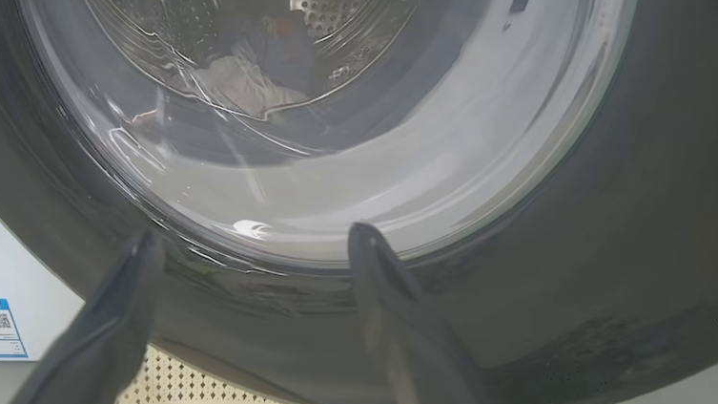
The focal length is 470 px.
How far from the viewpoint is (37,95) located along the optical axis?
0.262m

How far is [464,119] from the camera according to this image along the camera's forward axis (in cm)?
40.9

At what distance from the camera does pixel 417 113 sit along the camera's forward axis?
404 millimetres

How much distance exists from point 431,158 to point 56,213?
309mm

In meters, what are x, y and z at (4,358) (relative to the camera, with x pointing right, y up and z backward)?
(-0.382, -0.175, -0.455)

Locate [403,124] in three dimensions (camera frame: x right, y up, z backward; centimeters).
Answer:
(3.8, 6.6, -40.7)

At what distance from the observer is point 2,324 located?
419mm

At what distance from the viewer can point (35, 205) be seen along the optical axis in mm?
300

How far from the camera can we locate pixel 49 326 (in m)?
0.436

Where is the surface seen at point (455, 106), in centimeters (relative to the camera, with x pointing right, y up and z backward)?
(8.0, 8.0, -40.4)

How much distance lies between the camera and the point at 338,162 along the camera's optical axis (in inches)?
16.16

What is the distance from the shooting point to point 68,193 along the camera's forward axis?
0.984ft

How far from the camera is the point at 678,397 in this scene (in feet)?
2.308
